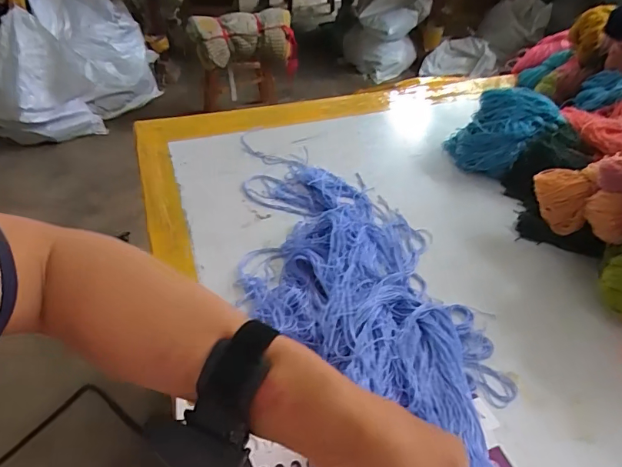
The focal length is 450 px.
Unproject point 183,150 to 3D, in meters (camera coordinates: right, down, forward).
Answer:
(-0.206, -0.134, 0.715)

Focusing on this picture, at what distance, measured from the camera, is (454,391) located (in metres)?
0.402

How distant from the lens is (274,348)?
0.273m

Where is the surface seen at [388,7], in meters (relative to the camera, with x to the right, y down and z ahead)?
(0.401, -1.172, 2.320)

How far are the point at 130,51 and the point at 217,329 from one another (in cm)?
212.8

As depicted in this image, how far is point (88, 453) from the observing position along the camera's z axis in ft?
3.344

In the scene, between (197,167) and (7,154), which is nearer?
(197,167)

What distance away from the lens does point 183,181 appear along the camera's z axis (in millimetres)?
652

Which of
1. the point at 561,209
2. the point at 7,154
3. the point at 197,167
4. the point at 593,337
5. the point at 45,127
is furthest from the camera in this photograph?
the point at 7,154

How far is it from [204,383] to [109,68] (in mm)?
2112

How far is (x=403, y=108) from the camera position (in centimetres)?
85.1

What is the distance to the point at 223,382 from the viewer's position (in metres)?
0.263

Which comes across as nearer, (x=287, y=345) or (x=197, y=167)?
(x=287, y=345)

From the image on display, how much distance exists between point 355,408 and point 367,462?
0.031m

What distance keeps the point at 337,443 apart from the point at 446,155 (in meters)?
0.583

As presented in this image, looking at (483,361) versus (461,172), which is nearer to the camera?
(483,361)

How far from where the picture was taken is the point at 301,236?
55.4 cm

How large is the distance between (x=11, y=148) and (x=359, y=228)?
2.042 m

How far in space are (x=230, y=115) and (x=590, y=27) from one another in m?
0.683

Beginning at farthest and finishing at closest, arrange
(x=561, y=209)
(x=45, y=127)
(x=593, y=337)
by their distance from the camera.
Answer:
(x=45, y=127) > (x=561, y=209) > (x=593, y=337)

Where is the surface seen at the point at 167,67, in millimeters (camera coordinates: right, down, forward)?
(-735, -848, 2263)

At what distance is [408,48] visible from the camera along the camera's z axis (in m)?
2.407

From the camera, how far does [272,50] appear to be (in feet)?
5.926
